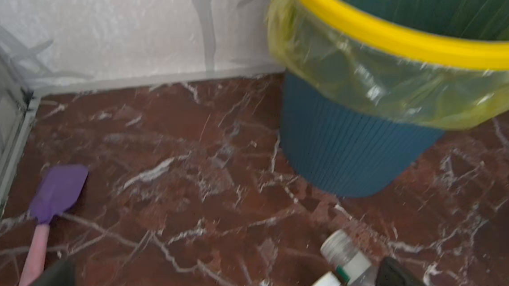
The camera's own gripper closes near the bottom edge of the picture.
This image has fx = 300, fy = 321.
the purple trowel distance to camera (cm): 46.0
the purple trowel lateral side relative to the gripper: left
